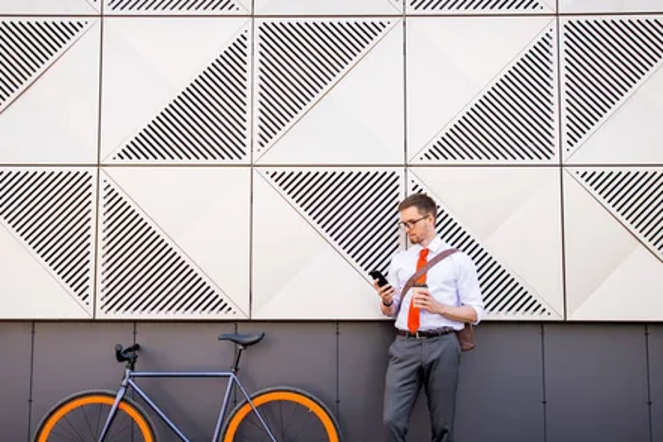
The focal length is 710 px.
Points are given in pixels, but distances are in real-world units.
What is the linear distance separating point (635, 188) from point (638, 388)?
168 centimetres

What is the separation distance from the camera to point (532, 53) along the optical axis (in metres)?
6.32

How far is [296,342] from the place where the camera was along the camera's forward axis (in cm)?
598

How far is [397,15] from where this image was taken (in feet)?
20.7

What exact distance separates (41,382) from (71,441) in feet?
1.84

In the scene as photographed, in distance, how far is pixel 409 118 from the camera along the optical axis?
6.19 metres

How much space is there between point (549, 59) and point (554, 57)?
0.04 metres

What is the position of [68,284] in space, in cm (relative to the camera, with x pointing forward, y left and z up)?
(592, 222, -54)

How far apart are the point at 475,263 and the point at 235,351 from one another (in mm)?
2159

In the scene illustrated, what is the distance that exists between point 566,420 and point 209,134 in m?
3.85

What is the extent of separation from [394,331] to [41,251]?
3.06 meters

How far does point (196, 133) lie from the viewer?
6117mm

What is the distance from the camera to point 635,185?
617 centimetres

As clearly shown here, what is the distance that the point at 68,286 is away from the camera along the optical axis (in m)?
5.92

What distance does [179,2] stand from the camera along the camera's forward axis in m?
6.26

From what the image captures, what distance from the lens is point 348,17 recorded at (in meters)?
6.30

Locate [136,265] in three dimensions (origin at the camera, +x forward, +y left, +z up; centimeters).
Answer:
(597, 165, -38)

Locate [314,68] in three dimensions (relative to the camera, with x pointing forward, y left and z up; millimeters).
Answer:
(6236, 146, 1321)
